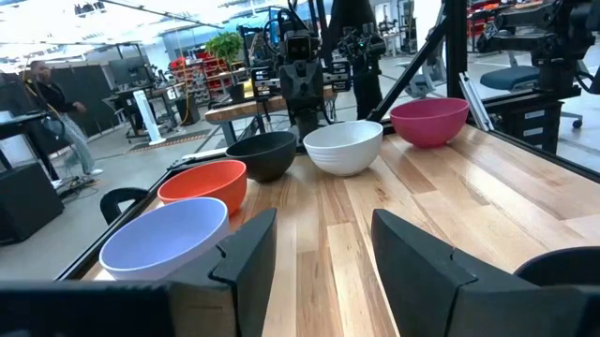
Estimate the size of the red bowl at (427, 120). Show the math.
True span ≈ 13.6 cm
Edges: (392, 123), (464, 123)
Apparent span = 464 - 392 = 72 px
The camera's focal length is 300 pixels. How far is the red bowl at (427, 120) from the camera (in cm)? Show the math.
Distance = focal length · true span / apparent span = 300 · 13.6 / 72 = 56.7 cm
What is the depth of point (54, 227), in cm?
291.6
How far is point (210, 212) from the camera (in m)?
0.387
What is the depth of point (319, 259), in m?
0.376
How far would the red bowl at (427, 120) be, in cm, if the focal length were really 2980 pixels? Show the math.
Distance = focal length · true span / apparent span = 2980 · 13.6 / 72 = 562.9 cm
